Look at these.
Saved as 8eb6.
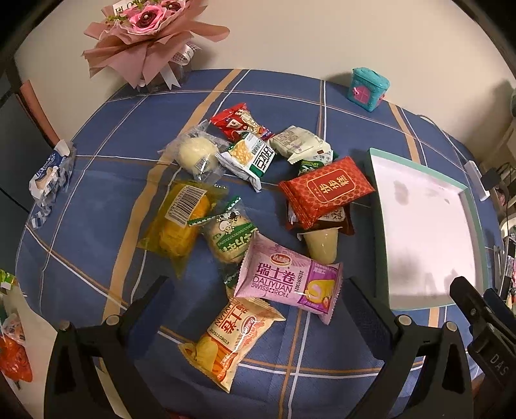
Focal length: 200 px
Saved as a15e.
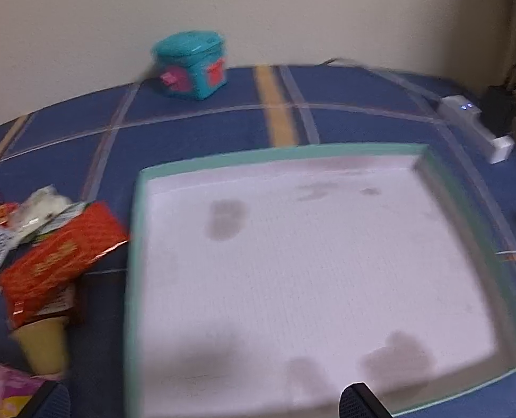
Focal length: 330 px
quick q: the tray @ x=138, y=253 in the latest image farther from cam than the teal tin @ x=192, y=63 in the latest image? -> No.
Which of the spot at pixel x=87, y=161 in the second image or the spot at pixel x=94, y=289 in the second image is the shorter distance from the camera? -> The spot at pixel x=94, y=289 in the second image.
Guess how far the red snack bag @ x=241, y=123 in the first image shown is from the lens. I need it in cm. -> 24.7 cm.
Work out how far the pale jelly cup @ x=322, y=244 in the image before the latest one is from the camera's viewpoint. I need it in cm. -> 19.1 cm.
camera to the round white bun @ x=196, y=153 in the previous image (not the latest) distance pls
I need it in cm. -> 22.9 cm.
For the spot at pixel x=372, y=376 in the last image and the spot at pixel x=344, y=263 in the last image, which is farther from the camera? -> The spot at pixel x=344, y=263 in the last image.
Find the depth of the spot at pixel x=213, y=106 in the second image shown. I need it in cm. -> 40.9 cm.
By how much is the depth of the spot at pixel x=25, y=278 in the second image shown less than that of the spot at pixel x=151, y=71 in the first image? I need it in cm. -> 7.3 cm.
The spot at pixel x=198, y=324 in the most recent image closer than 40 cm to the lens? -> Yes.
